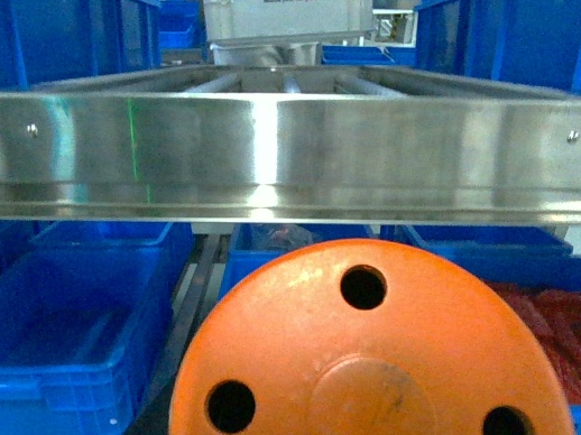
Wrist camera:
How much farther off is the spot at pixel (177, 272) than the spot at pixel (285, 345) (millimeters)? Digits only.
Answer:
1111
Estimate the true distance between the spot at pixel (164, 397) and the orange cap at (370, 394). In millimeters, please. Digits only.
Answer:
36
If you measured from the camera, how much farther would the spot at pixel (90, 427) be than the spot at pixel (350, 324) (millimeters)? Digits only.
Answer:
586
For this photo, is the orange cap at (370, 394) or the spot at pixel (340, 28) closer to the camera?
Answer:
orange cap at (370, 394)
The spot at pixel (285, 345) to the spot at pixel (350, 324), how far (millimeters)? Digits only.
Answer:
11
